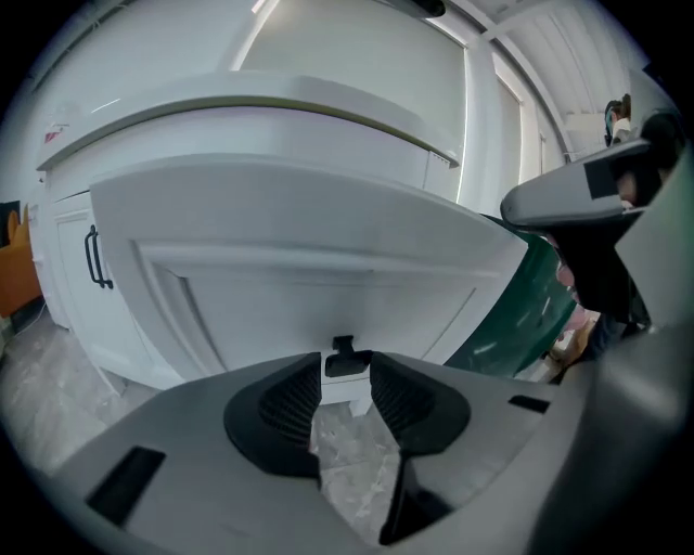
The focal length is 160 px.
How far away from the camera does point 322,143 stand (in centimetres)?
17.8

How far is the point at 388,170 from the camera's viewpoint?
0.212 meters

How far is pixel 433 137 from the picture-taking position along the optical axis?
0.660 ft

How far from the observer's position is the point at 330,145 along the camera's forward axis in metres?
0.181

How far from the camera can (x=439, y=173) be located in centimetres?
23.1

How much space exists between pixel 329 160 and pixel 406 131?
129 mm

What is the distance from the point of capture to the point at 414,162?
0.216m

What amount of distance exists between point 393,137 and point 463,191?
1041 millimetres

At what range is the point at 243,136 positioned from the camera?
0.148 meters

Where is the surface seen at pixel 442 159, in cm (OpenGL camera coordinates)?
(16.8, 20.1, -22.3)

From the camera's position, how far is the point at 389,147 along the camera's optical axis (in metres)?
0.200

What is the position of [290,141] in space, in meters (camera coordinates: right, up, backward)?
(-0.070, 0.171, -0.167)

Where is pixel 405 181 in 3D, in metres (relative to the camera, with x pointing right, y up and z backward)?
(0.091, 0.145, -0.223)

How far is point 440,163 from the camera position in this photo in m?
0.224

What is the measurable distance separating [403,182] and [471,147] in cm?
116.9
